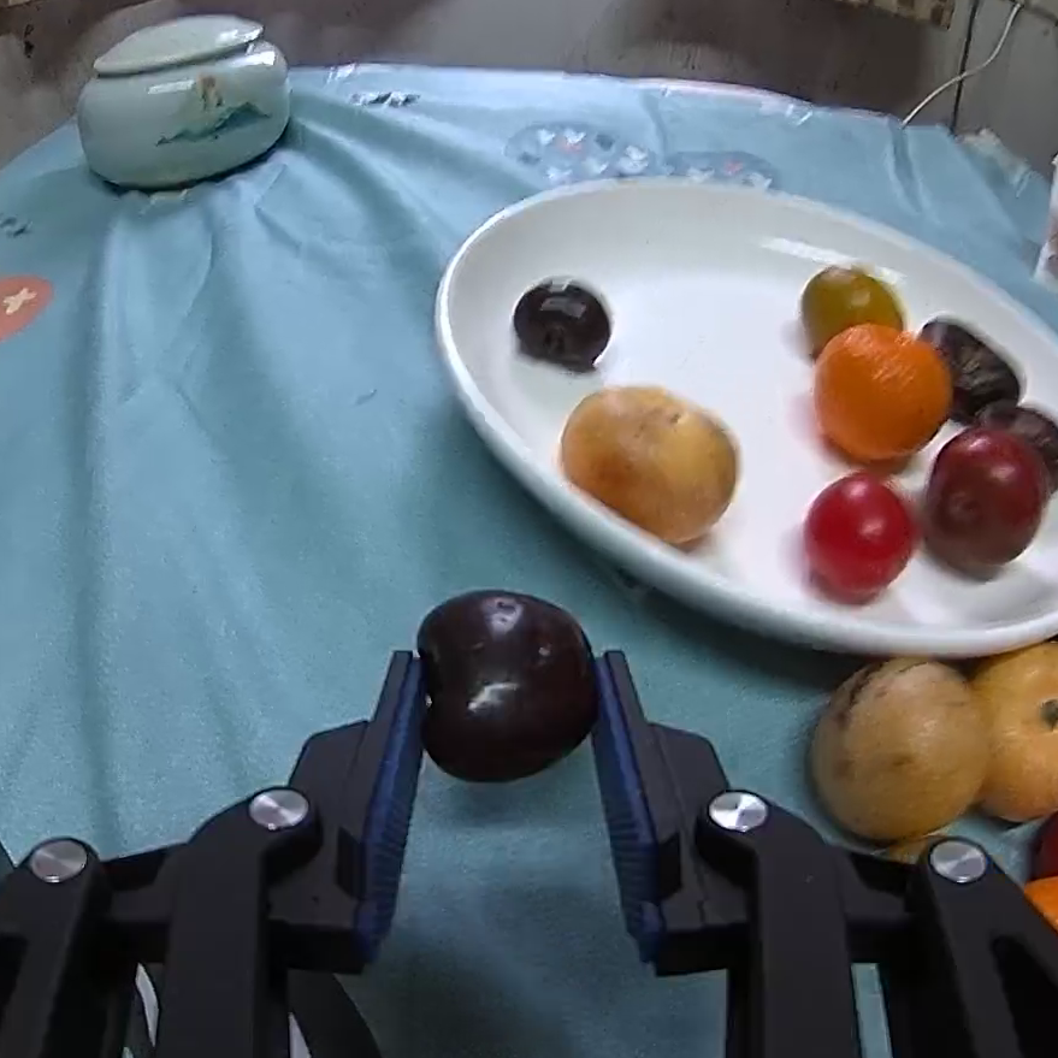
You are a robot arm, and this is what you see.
Compared to the dark purple round plum, is the white oval plate seen at [698, 297] more to the left or to the right in this photo?
Answer: right
Okay, so there's the white oval plate seen at [698, 297]. Is the dark purple round plum closer to the camera than that, or farther?
Answer: closer
With fingers that open to 10 millimetres, is the dark purple round plum narrow enough for the gripper to close around it? Yes or no?
Answer: no
Looking from the dark purple round plum in the image, is the white oval plate seen at [698, 297] up or down?
Answer: up
